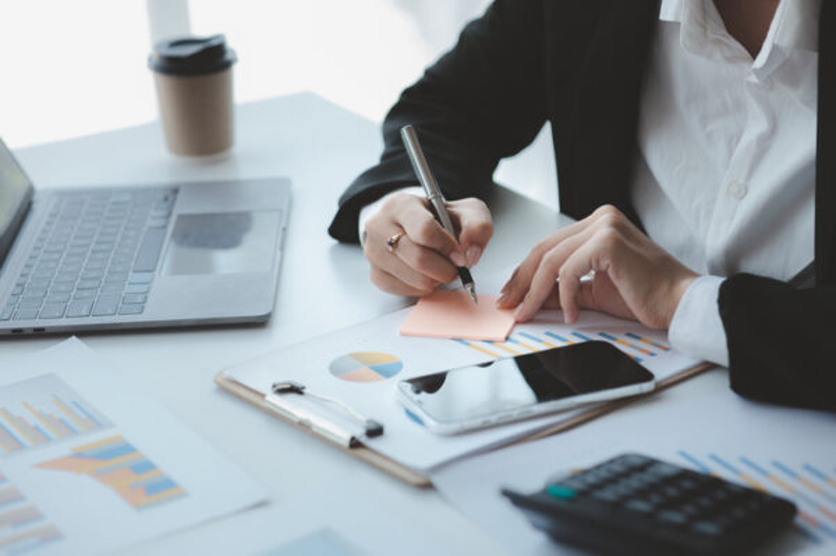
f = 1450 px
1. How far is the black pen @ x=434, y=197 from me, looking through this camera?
104.3 centimeters
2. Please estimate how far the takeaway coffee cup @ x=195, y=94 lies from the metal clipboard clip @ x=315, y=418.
52.3 centimeters
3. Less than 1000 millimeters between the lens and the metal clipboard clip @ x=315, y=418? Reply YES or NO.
YES
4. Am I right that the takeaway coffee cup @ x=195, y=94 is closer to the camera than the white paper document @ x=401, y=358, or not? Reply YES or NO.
NO
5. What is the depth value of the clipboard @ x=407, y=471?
80.2 centimeters
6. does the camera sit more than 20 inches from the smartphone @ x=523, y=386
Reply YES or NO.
YES
